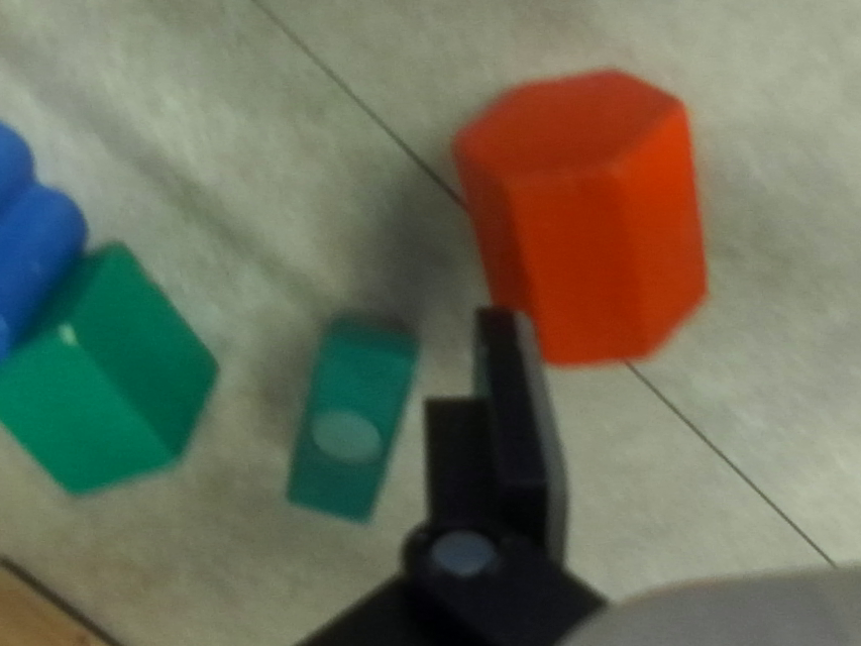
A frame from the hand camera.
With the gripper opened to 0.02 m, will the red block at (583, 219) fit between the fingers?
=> No.
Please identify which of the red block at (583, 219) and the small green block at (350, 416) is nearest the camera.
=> red block
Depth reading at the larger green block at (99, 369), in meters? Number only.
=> 0.224
